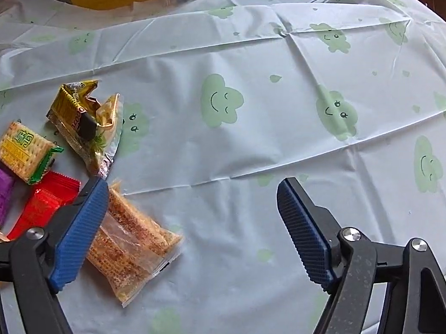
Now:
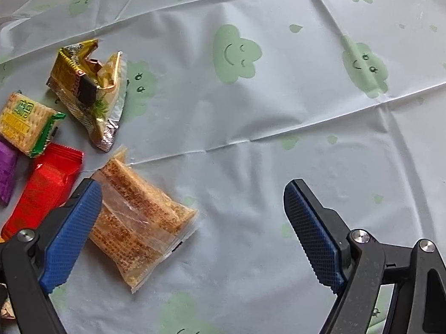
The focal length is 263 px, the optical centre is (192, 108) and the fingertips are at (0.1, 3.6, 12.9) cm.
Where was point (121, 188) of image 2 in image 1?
[116, 215]
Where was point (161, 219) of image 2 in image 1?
[151, 242]
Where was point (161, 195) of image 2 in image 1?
[151, 222]
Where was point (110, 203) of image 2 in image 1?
[105, 227]
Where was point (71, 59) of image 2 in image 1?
[72, 96]
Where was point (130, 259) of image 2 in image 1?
[122, 277]
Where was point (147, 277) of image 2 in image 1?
[136, 294]
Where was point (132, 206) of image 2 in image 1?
[125, 230]
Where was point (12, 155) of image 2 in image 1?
[9, 181]
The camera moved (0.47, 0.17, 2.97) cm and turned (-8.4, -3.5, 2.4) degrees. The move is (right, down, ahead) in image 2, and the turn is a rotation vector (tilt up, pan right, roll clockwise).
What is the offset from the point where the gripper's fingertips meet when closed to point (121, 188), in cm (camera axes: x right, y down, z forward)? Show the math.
In image 1: (116, 215)
Lens distortion: too large to triangulate
Depth by eye ≈ 17.1 cm
Right of the camera ≈ -4.9 cm
Down from the camera ≈ 5.5 cm
From the fingertips = (right, down, depth) - fingertips = (-4.9, 5.5, 17.1) - (0.1, 3.6, 12.9) = (-5.0, 1.9, 4.2) cm
Between the fingers? no
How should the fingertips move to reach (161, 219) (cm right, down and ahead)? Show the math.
In image 1: (151, 242)
Lens distortion: too large to triangulate
Depth by eye ≈ 16.1 cm
Right of the camera ≈ -2.0 cm
Down from the camera ≈ 7.3 cm
From the fingertips = (right, down, depth) - fingertips = (-2.0, 7.3, 16.1) - (0.1, 3.6, 12.9) = (-2.1, 3.7, 3.2) cm
Between the fingers? no
